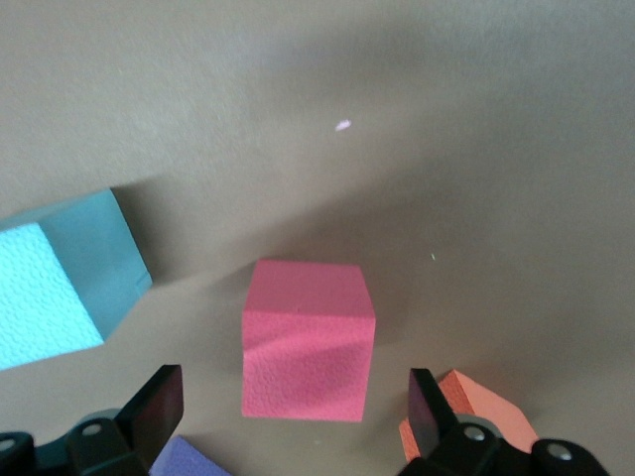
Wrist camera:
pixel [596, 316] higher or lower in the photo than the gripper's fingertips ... higher
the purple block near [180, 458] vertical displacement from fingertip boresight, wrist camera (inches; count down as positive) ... 4
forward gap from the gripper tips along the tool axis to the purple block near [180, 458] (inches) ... 3
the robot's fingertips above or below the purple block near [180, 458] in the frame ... above
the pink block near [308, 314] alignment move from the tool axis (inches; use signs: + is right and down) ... 0, -1
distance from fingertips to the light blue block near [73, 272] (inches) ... 4
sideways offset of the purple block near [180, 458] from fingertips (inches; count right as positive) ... -3
